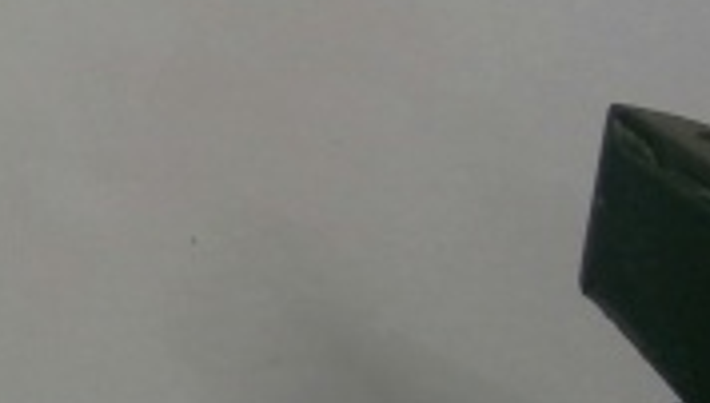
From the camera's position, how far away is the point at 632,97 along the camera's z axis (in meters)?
0.17

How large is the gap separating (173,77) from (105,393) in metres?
0.06

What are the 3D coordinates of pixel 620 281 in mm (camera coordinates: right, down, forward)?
(27, 8, 99)

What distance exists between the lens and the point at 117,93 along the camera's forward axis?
162mm

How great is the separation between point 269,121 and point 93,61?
0.04 metres

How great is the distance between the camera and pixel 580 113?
0.557 feet

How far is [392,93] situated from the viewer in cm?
16.8

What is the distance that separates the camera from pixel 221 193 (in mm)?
154

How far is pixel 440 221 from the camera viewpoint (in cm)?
15.6

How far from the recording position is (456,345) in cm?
14.6

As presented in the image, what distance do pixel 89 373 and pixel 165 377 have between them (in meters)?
0.01

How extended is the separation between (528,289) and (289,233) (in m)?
0.04

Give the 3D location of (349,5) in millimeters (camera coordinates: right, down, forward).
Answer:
(-1, -40, 178)

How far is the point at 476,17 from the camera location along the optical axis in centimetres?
17.9

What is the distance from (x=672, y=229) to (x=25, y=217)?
0.343 ft

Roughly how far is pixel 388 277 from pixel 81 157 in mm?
59

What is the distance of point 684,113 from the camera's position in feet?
0.56

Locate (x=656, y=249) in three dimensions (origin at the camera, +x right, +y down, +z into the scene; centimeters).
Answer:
(2.8, 0.4, 9.3)
